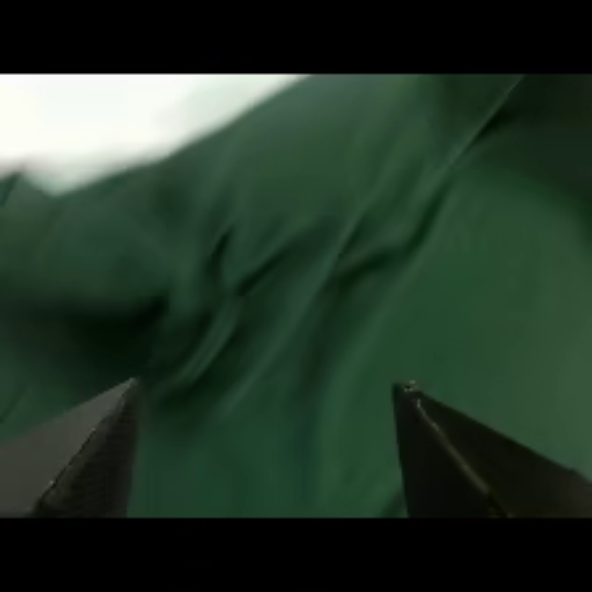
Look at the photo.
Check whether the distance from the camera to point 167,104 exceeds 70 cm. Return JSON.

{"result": false}

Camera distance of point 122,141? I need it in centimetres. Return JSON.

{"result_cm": 31.6}

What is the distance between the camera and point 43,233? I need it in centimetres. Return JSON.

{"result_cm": 29.7}

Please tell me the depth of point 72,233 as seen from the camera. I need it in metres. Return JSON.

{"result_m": 0.304}

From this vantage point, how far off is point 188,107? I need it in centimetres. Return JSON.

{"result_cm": 33.5}

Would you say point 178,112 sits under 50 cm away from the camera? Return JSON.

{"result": true}

